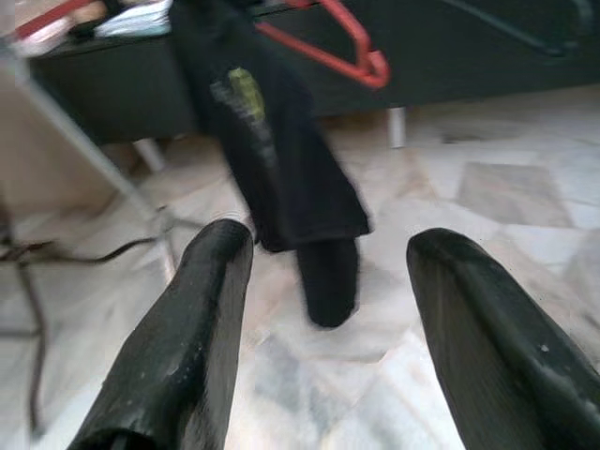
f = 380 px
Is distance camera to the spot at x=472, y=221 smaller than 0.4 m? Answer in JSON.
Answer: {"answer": false}
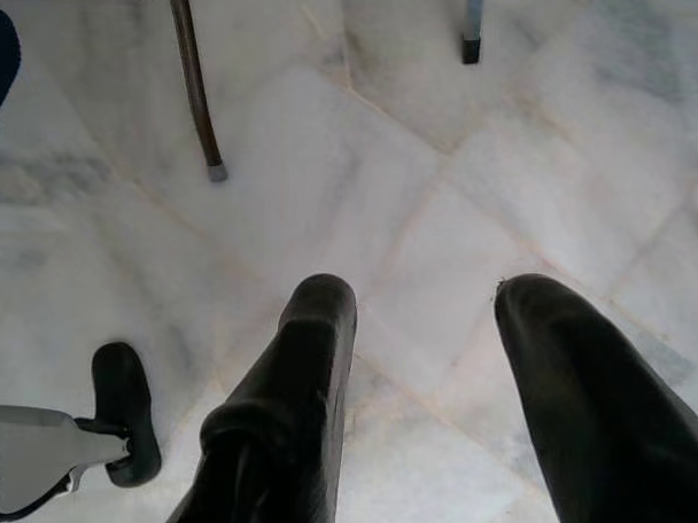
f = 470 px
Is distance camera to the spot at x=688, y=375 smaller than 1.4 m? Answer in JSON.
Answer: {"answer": true}
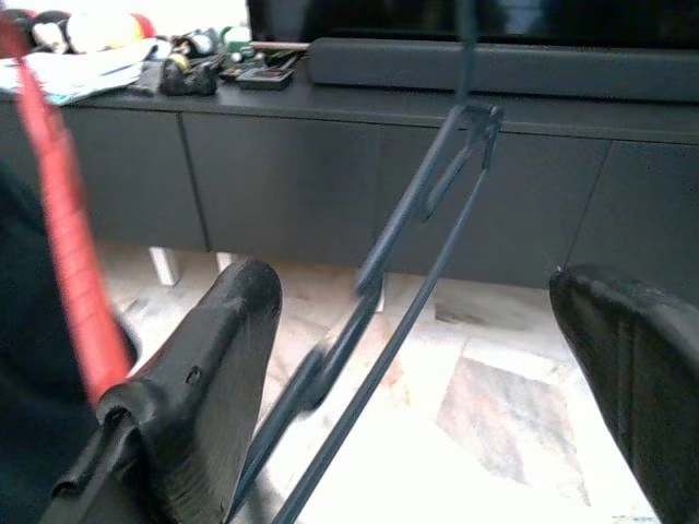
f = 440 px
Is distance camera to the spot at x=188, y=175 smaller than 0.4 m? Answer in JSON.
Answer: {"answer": false}
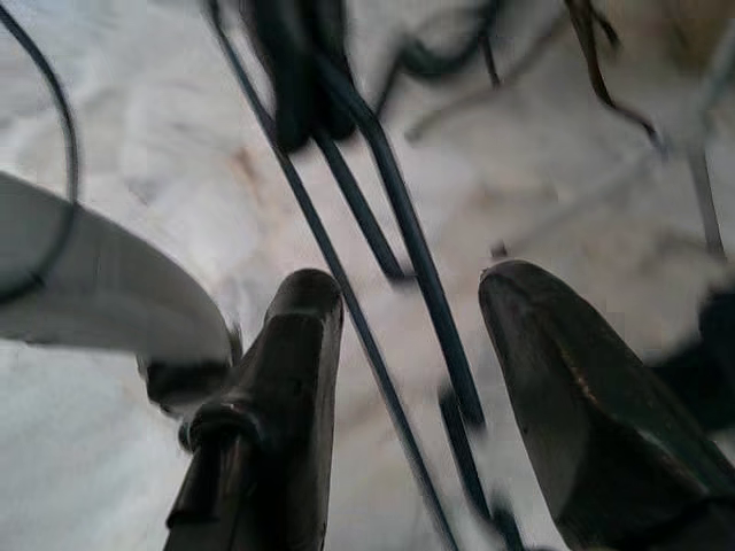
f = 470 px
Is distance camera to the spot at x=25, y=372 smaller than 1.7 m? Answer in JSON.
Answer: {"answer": true}
